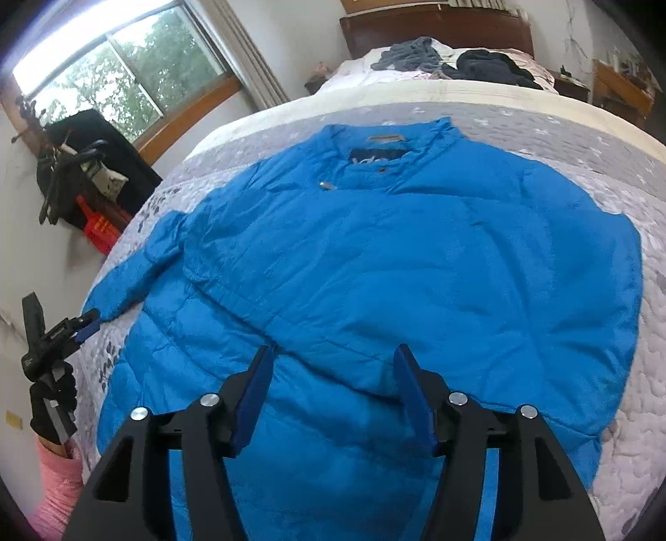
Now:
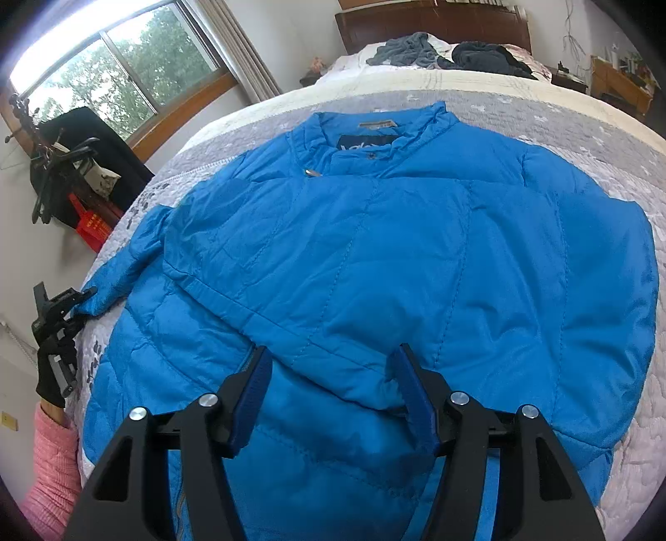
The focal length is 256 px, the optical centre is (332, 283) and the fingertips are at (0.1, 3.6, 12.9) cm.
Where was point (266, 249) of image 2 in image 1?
[285, 258]
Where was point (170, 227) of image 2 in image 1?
[189, 234]
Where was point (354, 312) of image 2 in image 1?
[363, 313]
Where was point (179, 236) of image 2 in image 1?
[198, 243]
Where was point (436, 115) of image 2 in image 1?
[442, 131]
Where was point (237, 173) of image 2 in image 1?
[252, 182]
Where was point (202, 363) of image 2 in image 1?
[228, 362]
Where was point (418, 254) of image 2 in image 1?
[422, 264]
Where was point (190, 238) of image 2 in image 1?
[209, 245]
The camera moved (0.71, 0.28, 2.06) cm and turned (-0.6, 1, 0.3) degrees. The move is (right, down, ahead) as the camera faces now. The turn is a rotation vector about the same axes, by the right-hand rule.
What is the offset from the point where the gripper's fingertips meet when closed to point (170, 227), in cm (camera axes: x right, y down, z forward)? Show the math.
Same point in image 1: (189, 234)
Lens distortion: too large to triangulate
Depth by eye ≈ 25.1 cm
Right of the camera ≈ -19.0 cm
Down from the camera ≈ -6.5 cm
Offset = (right, down, depth) - fingertips = (-19.0, -6.5, 25.1) - (0.1, 3.6, 12.9) = (-19.1, -10.1, 12.2) cm
Is that point where the fingertips would close? no
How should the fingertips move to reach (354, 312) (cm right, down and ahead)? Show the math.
Same point in image 1: (363, 313)
Lens distortion: small
With the camera's turn undone = (363, 313) rotated by (0.6, -1, -0.3) degrees = (359, 310)
Parallax in x = 359 - 354 = 5 px, too small to triangulate
Depth by eye ≈ 13.5 cm
Right of the camera = (x - centre x) × depth / focal length = (354 - 332) × 13.5 / 256 = 1.2 cm
Down from the camera = (y - centre y) × depth / focal length = (312 - 283) × 13.5 / 256 = 1.5 cm
Offset = (right, down, depth) - fingertips = (1.2, 1.5, 13.5) - (0.1, 3.6, 12.9) = (1.1, -2.1, 0.6) cm
Is that point where the fingertips would close? no
